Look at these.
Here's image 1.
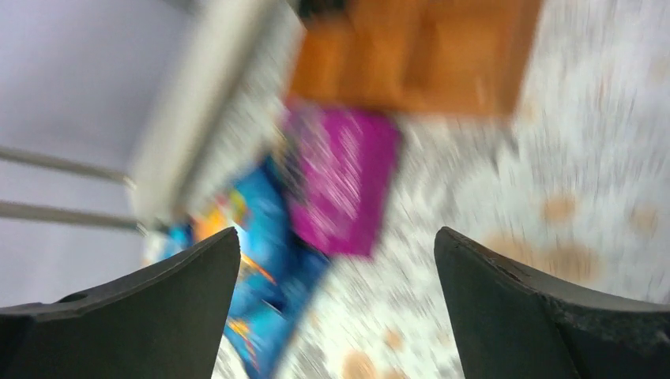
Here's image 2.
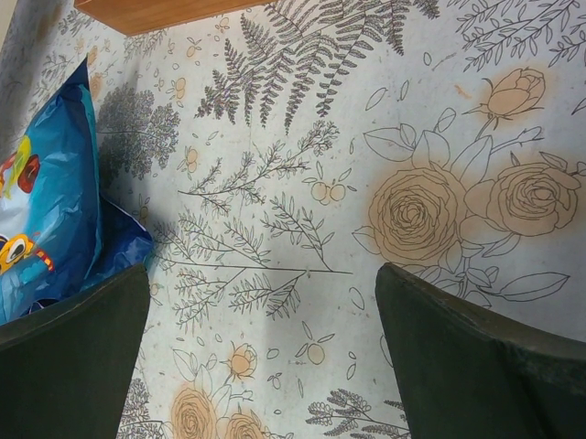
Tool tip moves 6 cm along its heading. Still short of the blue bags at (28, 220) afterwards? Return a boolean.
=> True
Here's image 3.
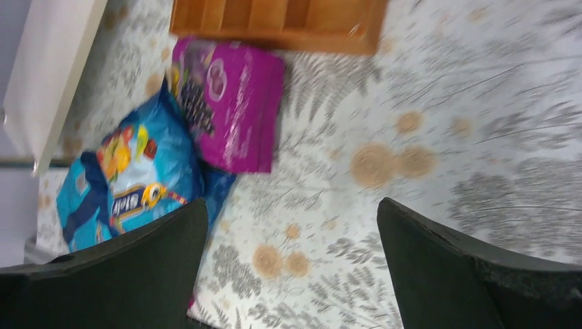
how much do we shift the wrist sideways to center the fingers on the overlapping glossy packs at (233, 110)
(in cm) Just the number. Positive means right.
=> -6.2
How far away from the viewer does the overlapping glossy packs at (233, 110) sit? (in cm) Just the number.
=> 30.4
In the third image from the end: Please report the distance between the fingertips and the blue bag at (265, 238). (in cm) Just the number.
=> 21.0
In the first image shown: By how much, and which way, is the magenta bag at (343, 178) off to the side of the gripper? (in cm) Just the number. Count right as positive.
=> 0.5
